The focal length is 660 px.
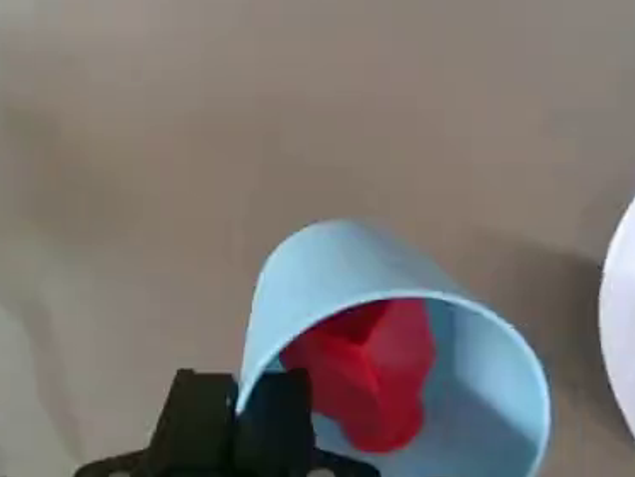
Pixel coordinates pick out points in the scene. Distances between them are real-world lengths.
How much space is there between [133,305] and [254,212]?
0.653 ft

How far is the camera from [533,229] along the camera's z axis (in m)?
0.305

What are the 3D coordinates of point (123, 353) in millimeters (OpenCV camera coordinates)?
(-179, 106, 607)

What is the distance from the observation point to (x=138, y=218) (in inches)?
21.42

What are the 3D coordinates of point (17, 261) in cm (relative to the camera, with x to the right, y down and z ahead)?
(-35.0, 2.7, 75.4)

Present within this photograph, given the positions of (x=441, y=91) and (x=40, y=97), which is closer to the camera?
(x=441, y=91)

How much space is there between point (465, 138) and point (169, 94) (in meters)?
0.251

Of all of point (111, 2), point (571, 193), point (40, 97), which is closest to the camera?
point (571, 193)

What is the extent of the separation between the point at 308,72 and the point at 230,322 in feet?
0.646

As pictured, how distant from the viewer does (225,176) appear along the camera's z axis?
45.3 centimetres

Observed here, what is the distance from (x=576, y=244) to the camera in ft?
0.961

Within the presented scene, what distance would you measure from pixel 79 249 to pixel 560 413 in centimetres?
47.4

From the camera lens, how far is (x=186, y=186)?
0.488 meters

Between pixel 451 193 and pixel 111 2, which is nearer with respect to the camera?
pixel 451 193

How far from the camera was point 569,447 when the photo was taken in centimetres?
31.5

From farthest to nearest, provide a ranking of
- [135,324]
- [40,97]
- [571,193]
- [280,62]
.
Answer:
[40,97]
[135,324]
[280,62]
[571,193]

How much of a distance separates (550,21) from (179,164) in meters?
0.293

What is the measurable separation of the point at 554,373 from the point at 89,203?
441 millimetres

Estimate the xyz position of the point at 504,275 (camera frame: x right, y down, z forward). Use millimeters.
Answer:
(89, 17, 320)

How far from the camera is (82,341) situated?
0.666 meters

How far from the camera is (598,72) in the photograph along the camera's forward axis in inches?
10.67

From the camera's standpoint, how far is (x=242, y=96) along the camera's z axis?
0.425 metres

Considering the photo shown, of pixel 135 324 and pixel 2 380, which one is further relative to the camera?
pixel 2 380
